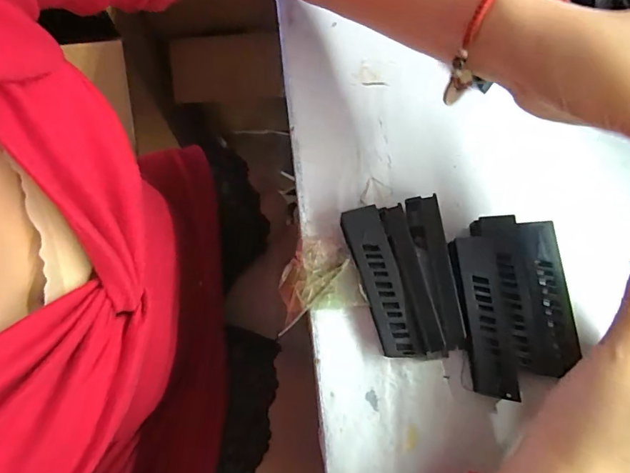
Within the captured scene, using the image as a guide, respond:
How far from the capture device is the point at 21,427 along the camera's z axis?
0.653ft

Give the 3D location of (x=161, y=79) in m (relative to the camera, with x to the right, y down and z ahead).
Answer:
(-0.297, -0.303, 0.829)

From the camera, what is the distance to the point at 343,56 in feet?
1.109

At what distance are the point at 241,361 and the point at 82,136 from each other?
303 millimetres

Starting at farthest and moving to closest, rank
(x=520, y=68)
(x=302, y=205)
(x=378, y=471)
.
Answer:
(x=302, y=205)
(x=378, y=471)
(x=520, y=68)

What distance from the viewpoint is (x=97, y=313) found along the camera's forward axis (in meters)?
0.247

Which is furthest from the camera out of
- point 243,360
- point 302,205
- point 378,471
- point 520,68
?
point 243,360

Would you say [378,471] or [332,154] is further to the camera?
[332,154]

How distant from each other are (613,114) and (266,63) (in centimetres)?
73.9

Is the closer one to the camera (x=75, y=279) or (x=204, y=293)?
(x=75, y=279)

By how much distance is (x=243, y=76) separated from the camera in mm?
840

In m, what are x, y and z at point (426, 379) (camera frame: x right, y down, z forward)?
(0.068, 0.087, 0.263)

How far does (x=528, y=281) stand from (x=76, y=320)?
10.38 inches

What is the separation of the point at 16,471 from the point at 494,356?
255 millimetres

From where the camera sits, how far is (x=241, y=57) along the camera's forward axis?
82.7 cm

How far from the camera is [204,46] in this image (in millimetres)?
816

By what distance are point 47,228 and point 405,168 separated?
0.742 feet

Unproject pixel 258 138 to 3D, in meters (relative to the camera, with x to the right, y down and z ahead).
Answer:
(-0.152, -0.261, 1.149)

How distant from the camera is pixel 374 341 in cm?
26.9

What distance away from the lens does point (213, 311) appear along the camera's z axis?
49.4 centimetres

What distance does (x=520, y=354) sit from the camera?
25.5 cm

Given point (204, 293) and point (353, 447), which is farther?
point (204, 293)

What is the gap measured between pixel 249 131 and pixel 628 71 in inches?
41.16
